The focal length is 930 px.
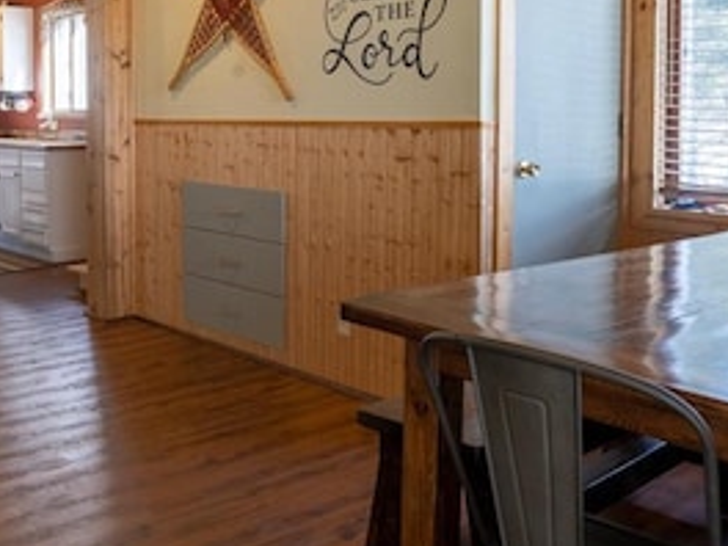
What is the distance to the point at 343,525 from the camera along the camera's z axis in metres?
2.78

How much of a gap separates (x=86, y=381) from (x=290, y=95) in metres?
1.55

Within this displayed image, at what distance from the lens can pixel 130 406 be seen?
12.1ft

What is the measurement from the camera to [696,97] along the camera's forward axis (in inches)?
160

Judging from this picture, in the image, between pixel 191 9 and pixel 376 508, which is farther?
pixel 191 9

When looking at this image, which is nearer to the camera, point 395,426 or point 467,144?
point 395,426

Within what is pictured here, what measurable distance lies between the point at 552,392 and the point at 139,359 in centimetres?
323

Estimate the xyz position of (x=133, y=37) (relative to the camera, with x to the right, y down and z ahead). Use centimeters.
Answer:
(-127, -130, 492)

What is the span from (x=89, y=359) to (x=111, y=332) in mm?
538

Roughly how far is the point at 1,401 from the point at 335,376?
4.55 ft

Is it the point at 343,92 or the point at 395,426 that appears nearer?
the point at 395,426

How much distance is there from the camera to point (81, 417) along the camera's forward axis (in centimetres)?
353

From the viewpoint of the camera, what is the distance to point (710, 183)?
4.06m

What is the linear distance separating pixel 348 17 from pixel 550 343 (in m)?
2.43

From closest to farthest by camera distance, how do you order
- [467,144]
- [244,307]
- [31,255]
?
[467,144] → [244,307] → [31,255]

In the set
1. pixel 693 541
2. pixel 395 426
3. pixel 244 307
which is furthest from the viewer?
pixel 244 307

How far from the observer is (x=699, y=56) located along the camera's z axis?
4.03 metres

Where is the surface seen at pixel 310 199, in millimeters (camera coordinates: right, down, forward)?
(-244, -323, 4081)

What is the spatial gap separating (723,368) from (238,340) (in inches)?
124

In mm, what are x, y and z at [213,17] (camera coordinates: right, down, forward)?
(-728, -1238, 4356)

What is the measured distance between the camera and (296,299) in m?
4.21

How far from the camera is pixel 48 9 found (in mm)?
7784

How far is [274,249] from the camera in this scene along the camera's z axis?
14.0 ft
